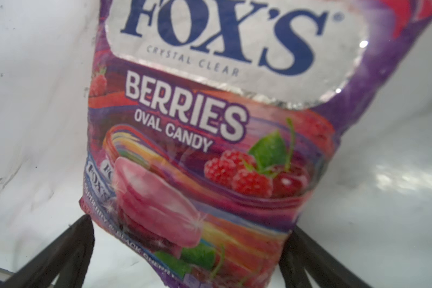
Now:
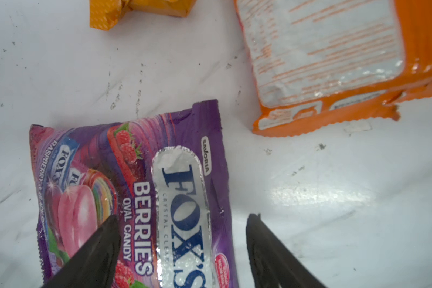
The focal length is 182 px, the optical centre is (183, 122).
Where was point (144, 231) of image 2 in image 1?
moved
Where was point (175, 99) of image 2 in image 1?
hidden
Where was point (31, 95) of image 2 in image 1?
[21, 55]
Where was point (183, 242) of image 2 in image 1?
moved
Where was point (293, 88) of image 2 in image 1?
out of view
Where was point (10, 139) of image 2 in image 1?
[12, 108]
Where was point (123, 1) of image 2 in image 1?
out of view
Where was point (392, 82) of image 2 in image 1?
out of view
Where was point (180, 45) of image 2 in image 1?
out of view
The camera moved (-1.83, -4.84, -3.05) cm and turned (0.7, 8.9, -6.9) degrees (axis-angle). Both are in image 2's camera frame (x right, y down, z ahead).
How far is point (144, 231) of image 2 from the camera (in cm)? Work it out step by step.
Match in image 1: it moved, so can't triangulate
Estimated depth ~ 9.5 cm
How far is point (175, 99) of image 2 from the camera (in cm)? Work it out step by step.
Match in image 1: hidden, so can't triangulate
Estimated depth ~ 13.4 cm
